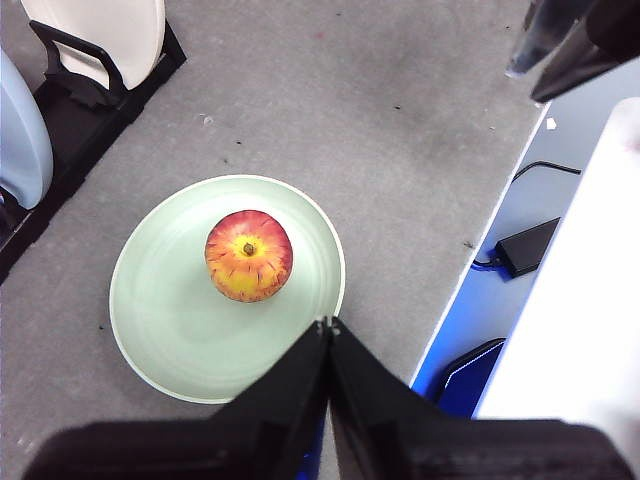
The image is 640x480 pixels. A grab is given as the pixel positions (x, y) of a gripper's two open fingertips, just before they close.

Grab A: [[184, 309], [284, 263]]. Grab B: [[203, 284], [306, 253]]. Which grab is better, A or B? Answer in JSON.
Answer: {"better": "B", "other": "finger_hits_object"}

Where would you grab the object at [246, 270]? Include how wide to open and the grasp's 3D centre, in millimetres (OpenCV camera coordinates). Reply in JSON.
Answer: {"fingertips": [[204, 294], [297, 228]], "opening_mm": 90, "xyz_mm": [-60, 16, 362]}

